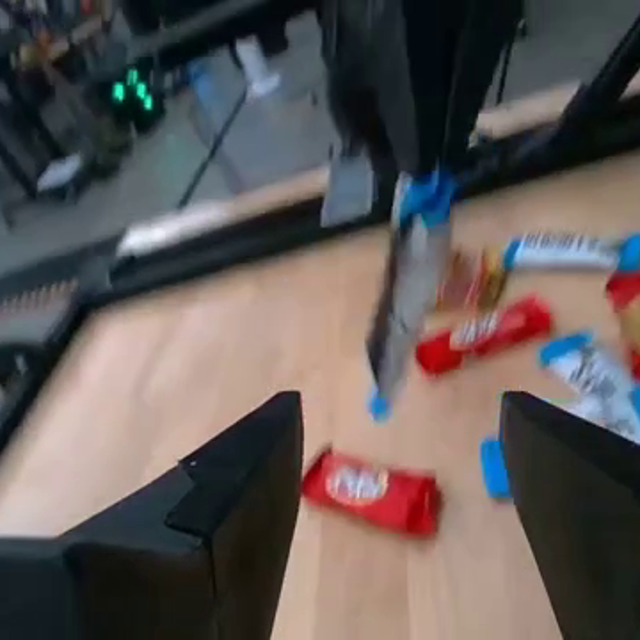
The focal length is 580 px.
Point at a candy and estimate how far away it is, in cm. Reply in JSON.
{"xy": [392, 496], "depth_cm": 30.0}
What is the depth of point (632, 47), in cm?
42.5
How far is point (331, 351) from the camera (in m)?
0.426
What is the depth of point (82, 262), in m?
3.107
